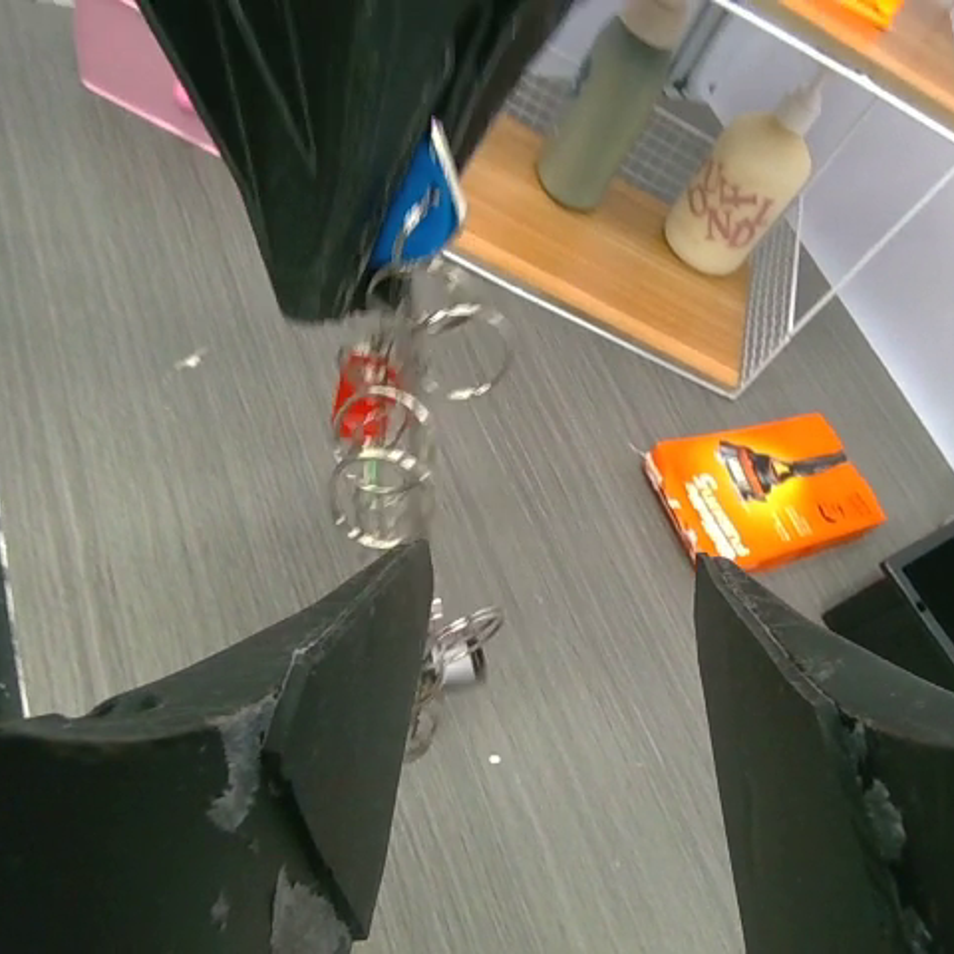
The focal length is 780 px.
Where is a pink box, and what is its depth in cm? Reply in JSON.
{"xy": [122, 60], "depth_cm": 49.2}
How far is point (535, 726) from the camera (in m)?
0.415
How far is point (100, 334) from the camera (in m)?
0.426
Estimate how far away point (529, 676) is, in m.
0.428
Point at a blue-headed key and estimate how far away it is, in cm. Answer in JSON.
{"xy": [426, 213], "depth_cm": 14.3}
